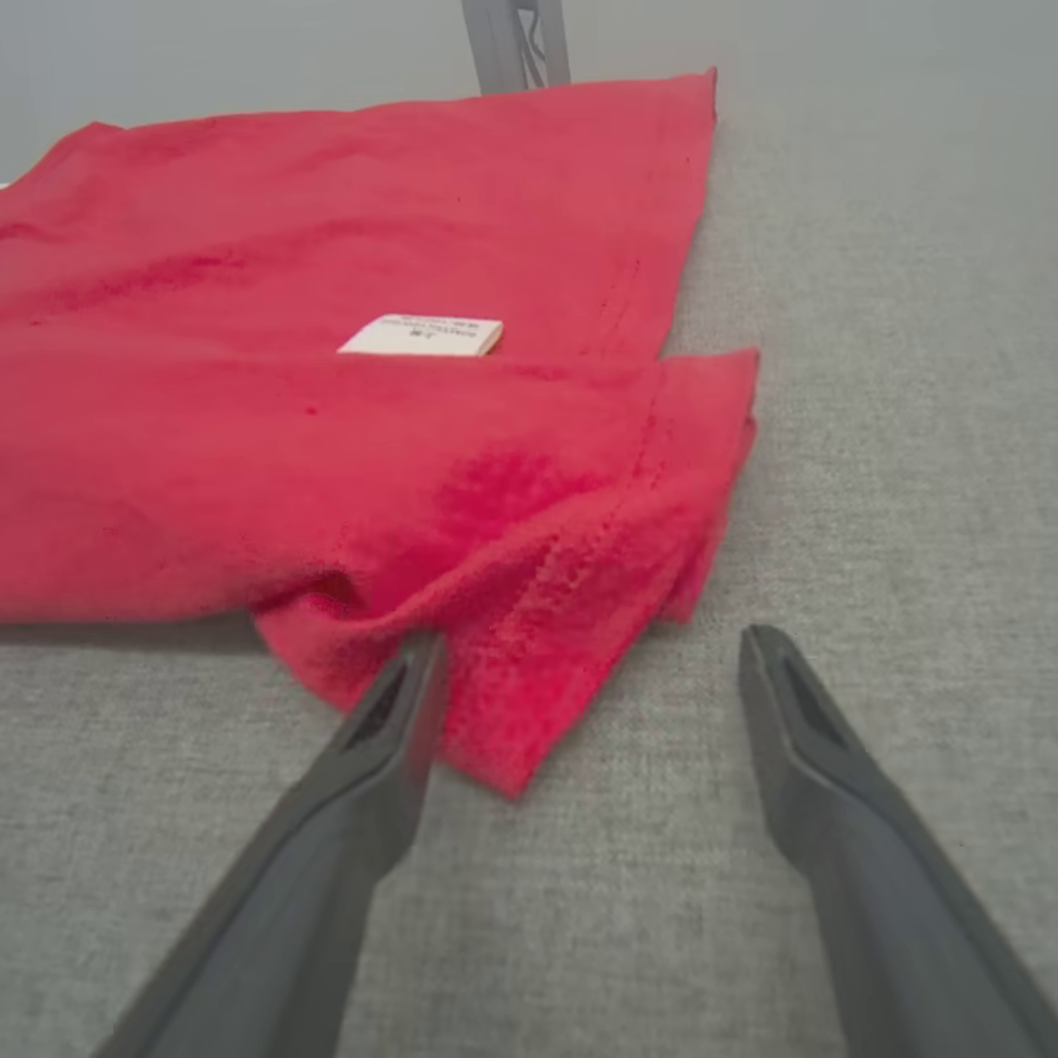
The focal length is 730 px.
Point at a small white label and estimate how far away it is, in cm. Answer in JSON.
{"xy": [475, 335], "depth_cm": 15.6}
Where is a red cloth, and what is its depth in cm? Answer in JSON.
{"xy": [58, 431], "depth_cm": 12.8}
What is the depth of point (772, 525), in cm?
12.1
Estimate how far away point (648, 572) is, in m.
0.11
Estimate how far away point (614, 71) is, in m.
0.53
